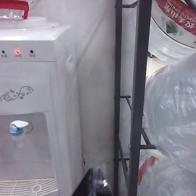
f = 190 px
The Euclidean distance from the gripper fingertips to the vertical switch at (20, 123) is 0.33 m.
